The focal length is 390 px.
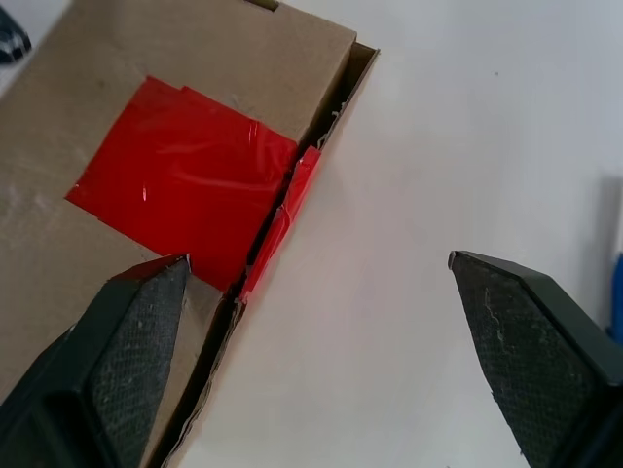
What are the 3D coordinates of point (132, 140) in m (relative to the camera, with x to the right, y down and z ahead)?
(-0.051, -0.028, 0.114)

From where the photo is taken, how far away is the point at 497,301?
0.260ft

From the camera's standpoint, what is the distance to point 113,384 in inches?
2.41

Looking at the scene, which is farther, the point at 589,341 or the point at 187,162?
the point at 187,162

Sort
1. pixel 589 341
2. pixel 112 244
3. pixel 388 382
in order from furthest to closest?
pixel 388 382
pixel 112 244
pixel 589 341

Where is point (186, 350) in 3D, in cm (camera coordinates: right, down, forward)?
(-3.1, 3.1, 10.1)

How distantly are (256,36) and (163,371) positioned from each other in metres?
0.103

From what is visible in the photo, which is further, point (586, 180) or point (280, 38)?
point (586, 180)

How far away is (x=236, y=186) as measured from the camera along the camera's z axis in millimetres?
111

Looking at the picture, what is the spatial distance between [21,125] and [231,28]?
0.236ft

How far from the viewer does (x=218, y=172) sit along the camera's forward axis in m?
0.112

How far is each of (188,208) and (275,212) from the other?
0.025m

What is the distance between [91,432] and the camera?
57 mm

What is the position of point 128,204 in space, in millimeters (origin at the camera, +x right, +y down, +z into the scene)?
(-50, -8, 109)

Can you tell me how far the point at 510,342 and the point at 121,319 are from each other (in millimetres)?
72

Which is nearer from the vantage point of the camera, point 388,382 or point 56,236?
point 56,236

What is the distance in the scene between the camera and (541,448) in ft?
0.218

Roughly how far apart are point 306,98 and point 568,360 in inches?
3.70

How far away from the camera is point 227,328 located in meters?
0.110

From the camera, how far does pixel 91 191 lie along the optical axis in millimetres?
111

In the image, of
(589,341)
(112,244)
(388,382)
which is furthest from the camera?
(388,382)

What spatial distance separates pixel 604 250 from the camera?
0.158m

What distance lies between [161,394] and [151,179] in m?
0.060
